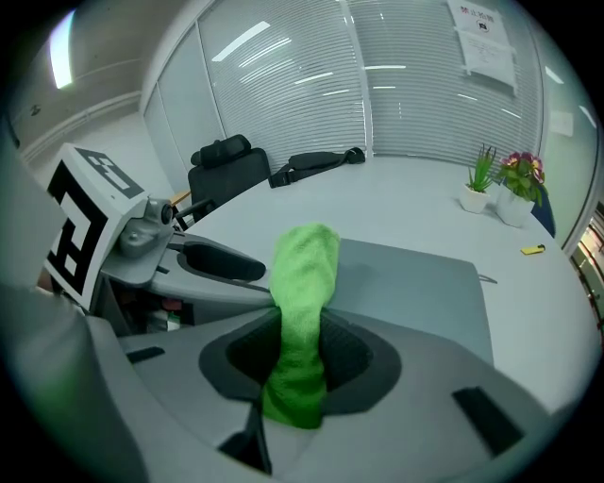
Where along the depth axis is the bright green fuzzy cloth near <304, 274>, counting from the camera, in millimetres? It's roughly 104 millimetres from the lens.
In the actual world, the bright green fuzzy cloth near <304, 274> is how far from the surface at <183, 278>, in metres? Roughly 0.084 metres.
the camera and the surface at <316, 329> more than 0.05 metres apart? Yes.
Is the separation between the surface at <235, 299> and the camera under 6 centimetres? No.
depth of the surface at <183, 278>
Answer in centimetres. 7.4 centimetres or so.
